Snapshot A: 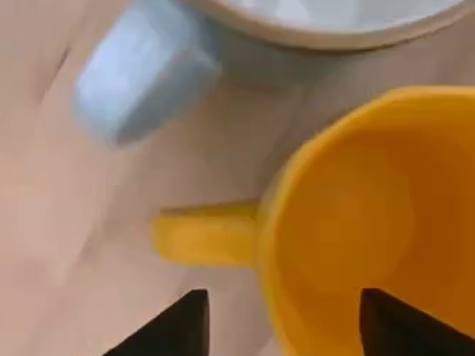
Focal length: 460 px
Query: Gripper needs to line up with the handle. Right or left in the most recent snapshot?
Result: Left
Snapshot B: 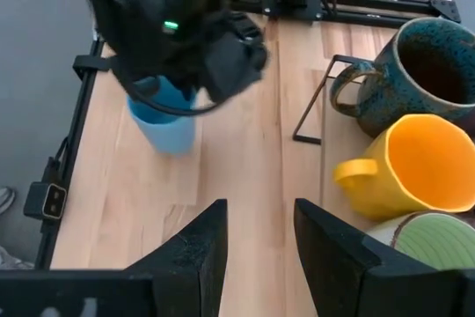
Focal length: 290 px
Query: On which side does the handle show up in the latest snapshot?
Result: Right
